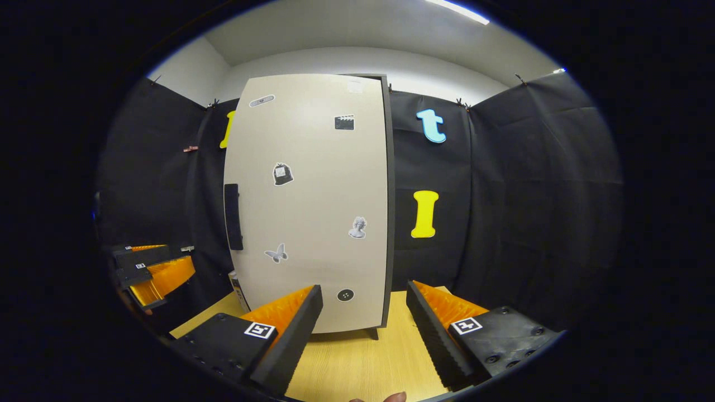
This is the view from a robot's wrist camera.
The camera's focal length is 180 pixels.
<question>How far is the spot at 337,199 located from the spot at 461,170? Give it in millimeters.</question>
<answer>1090 millimeters.</answer>
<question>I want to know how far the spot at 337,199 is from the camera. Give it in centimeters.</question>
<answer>35.5 centimeters.</answer>
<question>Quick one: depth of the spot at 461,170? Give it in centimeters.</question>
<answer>108.5 centimeters.</answer>
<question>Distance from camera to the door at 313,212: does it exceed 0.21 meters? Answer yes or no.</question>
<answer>Yes.</answer>
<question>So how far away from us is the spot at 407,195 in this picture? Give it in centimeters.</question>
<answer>105.3 centimeters.</answer>
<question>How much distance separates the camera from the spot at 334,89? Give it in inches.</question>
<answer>13.1 inches.</answer>
